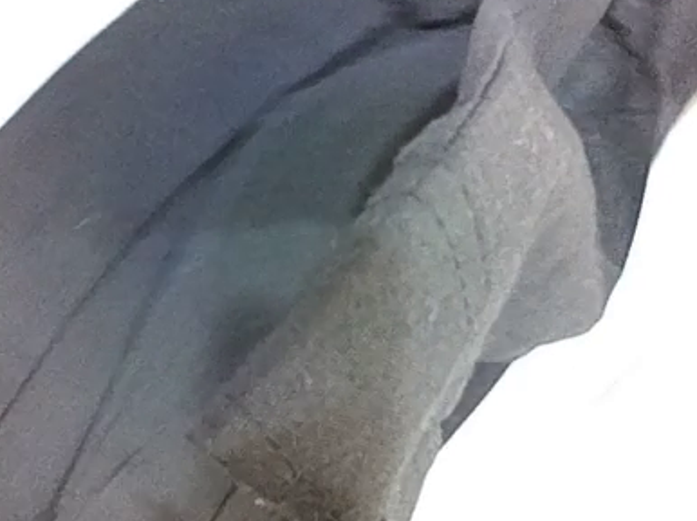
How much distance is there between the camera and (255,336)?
0.28 metres

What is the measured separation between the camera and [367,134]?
0.29m

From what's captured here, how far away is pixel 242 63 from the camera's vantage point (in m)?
0.28

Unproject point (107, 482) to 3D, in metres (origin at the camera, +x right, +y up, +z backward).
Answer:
(-0.114, -0.107, -0.265)

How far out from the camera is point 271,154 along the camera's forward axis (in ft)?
0.91

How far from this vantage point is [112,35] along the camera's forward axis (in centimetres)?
26.2

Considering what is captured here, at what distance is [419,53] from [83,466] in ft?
0.86

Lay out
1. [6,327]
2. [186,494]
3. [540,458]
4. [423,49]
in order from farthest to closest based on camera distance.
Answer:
[540,458], [423,49], [186,494], [6,327]

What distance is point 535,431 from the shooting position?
334 mm

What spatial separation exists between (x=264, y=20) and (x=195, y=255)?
4.64 inches

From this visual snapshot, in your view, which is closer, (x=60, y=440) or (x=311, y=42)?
(x=60, y=440)

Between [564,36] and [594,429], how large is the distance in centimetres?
23.9

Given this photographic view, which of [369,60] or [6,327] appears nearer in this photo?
[6,327]

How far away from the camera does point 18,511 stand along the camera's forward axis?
0.825ft

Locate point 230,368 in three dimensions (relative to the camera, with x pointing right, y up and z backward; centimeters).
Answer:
(-5.4, -5.0, -27.7)

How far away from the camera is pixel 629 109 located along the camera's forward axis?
0.35m

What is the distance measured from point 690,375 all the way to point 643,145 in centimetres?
16.1

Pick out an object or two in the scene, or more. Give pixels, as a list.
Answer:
- cloth (445, 269)
